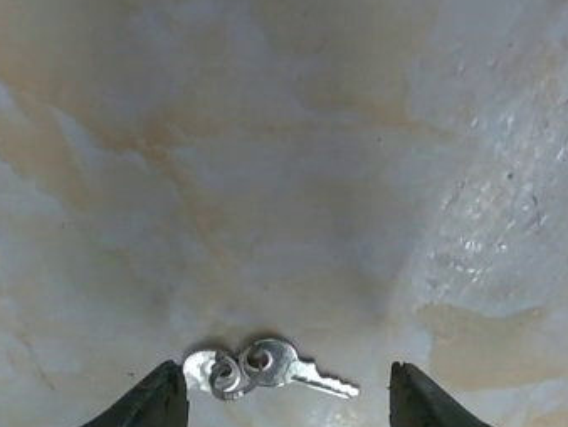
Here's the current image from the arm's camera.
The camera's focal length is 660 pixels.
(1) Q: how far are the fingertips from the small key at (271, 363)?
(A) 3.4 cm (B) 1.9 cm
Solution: (B) 1.9 cm
